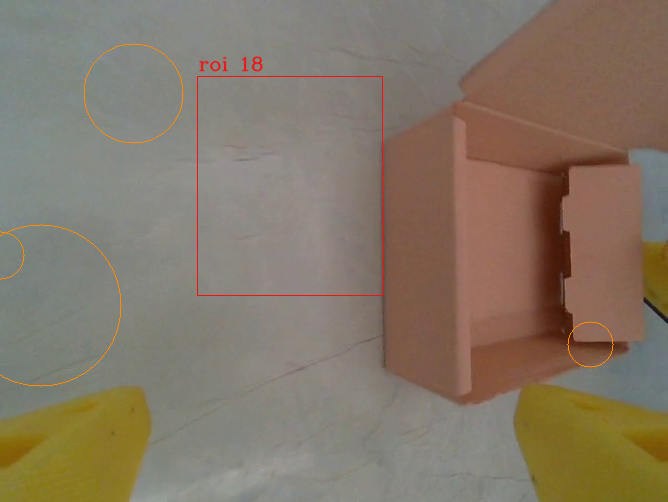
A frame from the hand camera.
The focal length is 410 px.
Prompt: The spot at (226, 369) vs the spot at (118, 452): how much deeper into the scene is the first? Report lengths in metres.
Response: Something like 0.060 m.

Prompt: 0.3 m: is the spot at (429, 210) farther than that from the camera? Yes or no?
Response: no

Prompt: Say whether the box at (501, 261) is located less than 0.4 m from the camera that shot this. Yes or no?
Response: yes

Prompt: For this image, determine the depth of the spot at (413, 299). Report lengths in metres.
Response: Maybe 0.162 m.

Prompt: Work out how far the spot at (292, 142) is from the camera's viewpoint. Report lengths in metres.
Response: Around 0.156 m.

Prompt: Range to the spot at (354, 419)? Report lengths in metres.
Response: Roughly 0.171 m.

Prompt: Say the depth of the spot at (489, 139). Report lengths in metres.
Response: Approximately 0.185 m.

